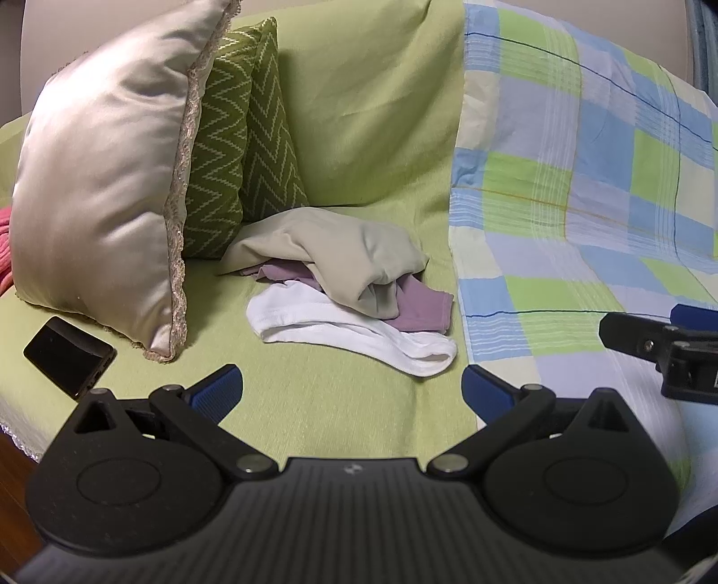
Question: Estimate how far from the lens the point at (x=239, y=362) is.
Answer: 309 millimetres

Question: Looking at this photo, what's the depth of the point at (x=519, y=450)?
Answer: 60 millimetres

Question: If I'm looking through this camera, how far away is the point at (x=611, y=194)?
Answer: 510 millimetres

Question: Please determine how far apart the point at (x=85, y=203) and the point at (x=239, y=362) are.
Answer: 229 millimetres

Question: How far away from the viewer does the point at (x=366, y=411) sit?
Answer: 278 millimetres

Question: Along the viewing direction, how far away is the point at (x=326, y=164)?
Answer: 621 millimetres

